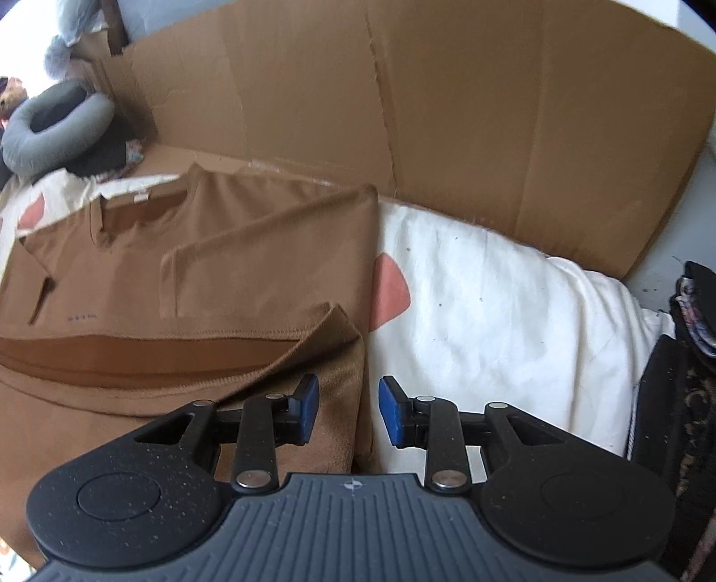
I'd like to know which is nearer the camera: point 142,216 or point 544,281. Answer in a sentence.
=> Out of point 142,216 and point 544,281, closest to the camera is point 544,281.
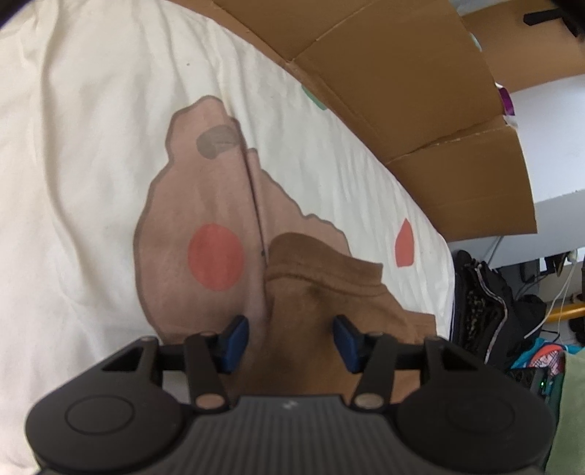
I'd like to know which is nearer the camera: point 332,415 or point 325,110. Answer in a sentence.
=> Out of point 332,415 and point 325,110, closest to the camera is point 332,415.
